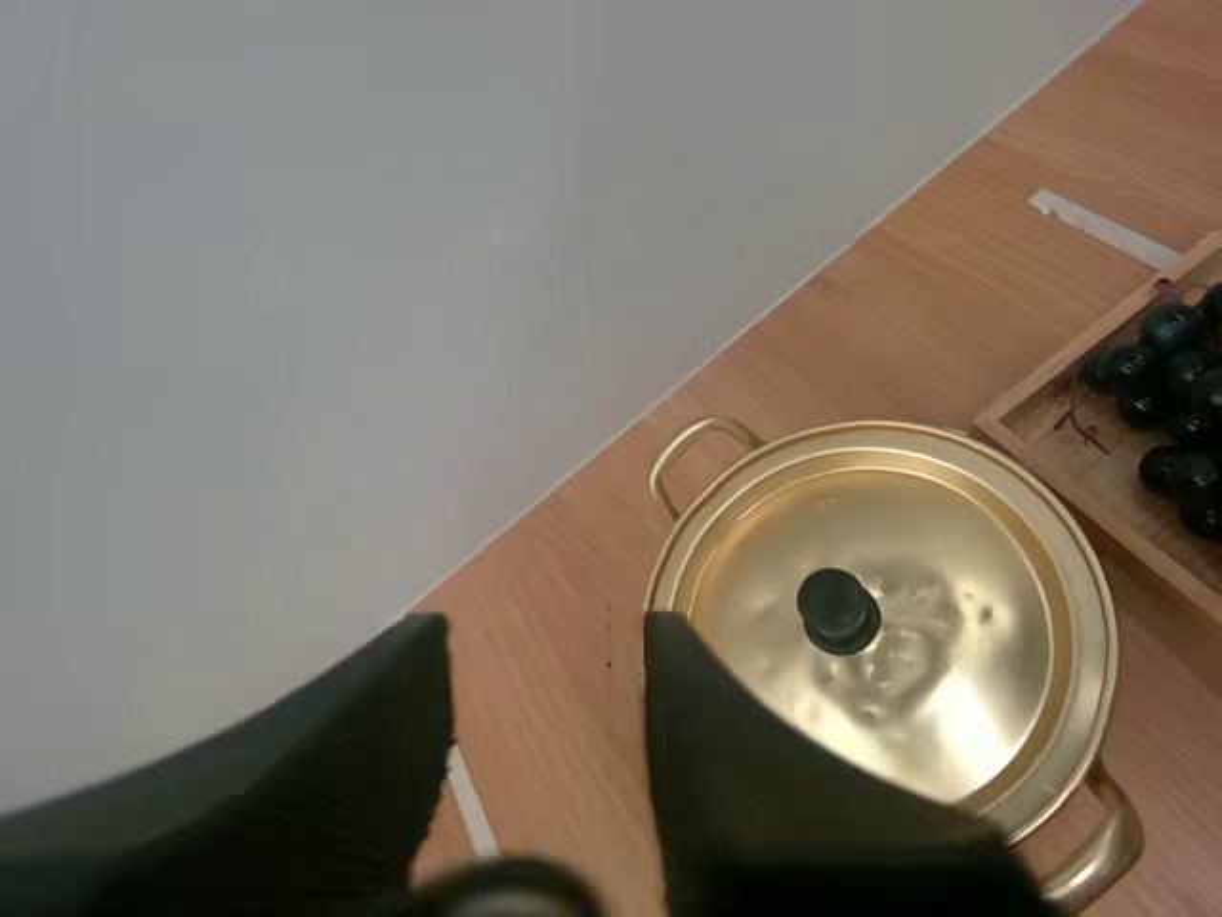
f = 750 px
1. 0.5 inches of clearance, enough for the black knob near <837, 610>? (yes/no)
No.
2. Could you estimate how far the lid near <884, 577> is from the camera? Round it.
~11 inches.
